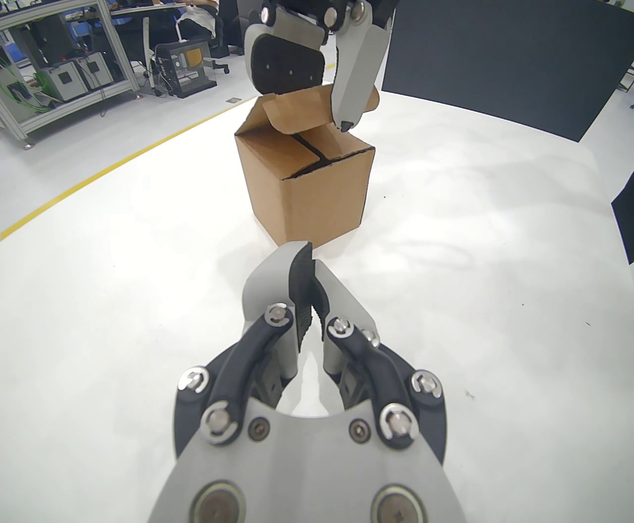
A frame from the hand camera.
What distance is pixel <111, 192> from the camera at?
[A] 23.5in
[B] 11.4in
B
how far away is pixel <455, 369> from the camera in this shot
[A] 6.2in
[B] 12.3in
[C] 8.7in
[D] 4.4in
A
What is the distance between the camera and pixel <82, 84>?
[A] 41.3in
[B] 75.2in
B
